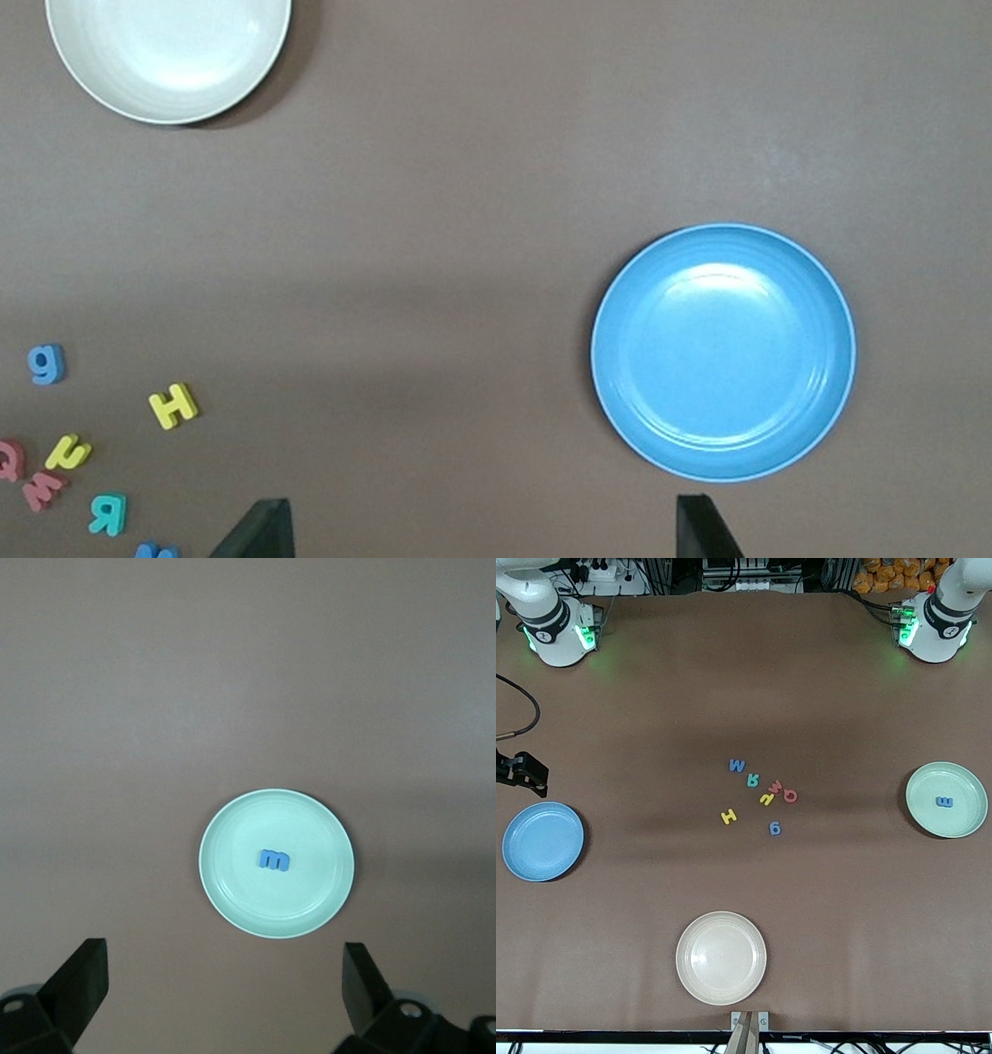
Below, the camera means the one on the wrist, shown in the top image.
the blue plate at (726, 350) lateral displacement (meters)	right by 0.166
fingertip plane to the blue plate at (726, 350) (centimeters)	35.0
